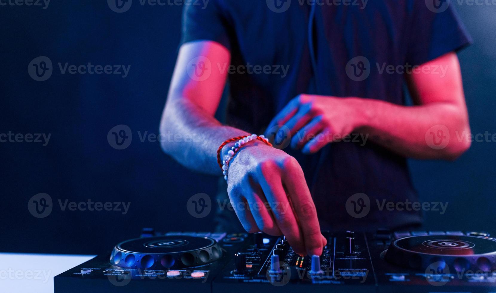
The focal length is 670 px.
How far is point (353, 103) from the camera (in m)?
1.091
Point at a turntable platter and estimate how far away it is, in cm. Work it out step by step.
Position in the image: (165, 252)
Edge pixels: (111, 255), (221, 249)
Apparent size = sqrt((221 - 111)^2 + (255 - 249)^2) = 110 px
Physical size ≈ 12.9 cm
Distance = focal length * physical size / apparent size = 670 * 12.9 / 110 = 78.6 cm
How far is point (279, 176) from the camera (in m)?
0.768
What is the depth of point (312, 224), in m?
0.767
